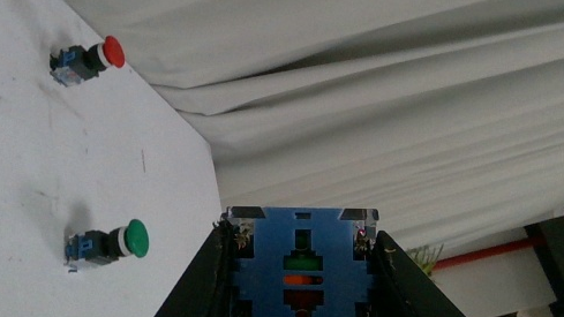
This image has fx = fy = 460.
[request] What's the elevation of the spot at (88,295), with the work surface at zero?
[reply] ~0.0 cm.
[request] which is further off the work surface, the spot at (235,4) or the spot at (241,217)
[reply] The spot at (241,217).
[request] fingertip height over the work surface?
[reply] ~26.5 cm.
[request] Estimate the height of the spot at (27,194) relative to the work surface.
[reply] ~0.0 cm.
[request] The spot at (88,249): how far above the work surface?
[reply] ~2.7 cm.
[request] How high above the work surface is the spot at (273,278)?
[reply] ~26.1 cm.
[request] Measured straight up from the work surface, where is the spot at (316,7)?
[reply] ~30.0 cm.
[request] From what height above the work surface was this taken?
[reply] ~28.1 cm.
